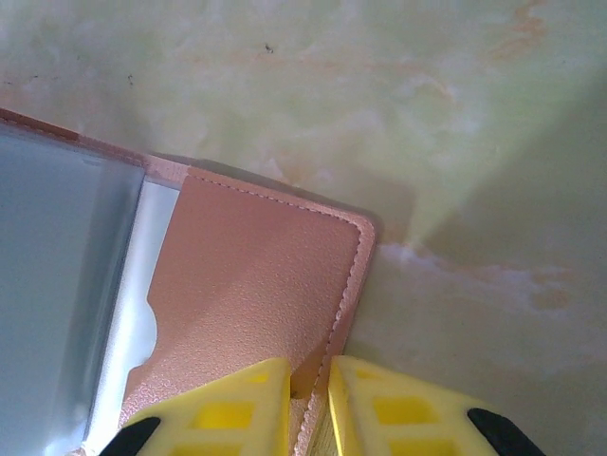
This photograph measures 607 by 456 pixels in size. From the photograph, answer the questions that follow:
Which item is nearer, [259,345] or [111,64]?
[259,345]

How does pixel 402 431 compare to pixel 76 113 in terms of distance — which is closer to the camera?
pixel 402 431

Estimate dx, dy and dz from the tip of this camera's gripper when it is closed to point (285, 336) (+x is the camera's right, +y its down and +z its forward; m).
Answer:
(-0.007, -0.007, 0.006)

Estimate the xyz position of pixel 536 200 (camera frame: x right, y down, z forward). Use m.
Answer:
(0.051, -0.006, 0.081)

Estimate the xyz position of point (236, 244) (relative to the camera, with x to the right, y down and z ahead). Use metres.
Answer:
(-0.020, 0.005, 0.106)

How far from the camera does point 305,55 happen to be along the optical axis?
0.10m

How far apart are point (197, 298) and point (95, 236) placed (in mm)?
41

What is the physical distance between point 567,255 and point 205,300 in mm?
92

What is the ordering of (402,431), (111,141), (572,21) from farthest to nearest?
(111,141), (572,21), (402,431)

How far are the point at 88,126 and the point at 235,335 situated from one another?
0.308 ft

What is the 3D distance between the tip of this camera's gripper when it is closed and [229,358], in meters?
0.03

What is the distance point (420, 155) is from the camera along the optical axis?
0.09 meters

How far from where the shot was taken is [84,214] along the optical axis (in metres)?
0.12

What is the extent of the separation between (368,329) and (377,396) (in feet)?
0.08

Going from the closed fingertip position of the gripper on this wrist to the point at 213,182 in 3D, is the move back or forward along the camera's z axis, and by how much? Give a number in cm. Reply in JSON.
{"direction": "forward", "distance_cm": 1.8}

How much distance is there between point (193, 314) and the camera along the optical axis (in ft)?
0.36

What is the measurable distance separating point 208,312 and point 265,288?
0.02 metres

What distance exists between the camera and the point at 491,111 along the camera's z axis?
0.09m

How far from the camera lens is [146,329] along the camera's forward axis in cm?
11.4

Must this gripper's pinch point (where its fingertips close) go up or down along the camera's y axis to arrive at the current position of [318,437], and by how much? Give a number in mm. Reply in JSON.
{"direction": "down", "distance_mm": 18}

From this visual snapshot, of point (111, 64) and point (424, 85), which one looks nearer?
point (424, 85)

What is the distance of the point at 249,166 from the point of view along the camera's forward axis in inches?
4.23

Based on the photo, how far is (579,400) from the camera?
0.250ft

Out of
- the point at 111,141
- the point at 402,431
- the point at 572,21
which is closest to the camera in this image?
the point at 402,431

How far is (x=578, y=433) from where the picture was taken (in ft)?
0.25

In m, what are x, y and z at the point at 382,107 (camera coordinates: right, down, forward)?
(0.020, -0.031, 0.094)
